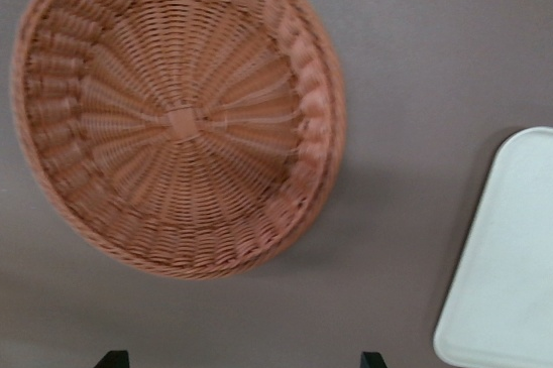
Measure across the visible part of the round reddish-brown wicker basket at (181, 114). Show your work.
Real size ≈ 28.9 cm
Opposite edges: (18, 131), (344, 131)
Size in pixels = 344 - 18 = 326 px
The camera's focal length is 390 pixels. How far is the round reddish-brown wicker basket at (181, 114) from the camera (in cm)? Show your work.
Distance = focal length × real size / size in pixels = 390 × 28.9 / 326 = 34.6 cm
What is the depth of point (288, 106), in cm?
36.0
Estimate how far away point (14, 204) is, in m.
0.44
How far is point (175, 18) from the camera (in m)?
0.34
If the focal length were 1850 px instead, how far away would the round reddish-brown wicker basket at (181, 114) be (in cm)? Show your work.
Distance = focal length × real size / size in pixels = 1850 × 28.9 / 326 = 164.0 cm
